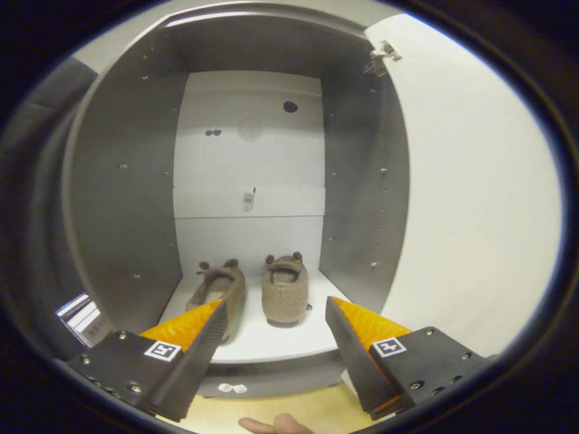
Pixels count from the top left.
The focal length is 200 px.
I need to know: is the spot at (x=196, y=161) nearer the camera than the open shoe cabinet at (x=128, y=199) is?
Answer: no
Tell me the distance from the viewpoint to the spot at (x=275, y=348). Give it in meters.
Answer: 0.208
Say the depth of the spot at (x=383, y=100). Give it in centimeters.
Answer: 21.7
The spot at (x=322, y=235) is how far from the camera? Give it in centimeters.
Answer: 46.2
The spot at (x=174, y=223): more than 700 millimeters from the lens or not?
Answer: no
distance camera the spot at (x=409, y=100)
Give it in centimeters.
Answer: 16.8
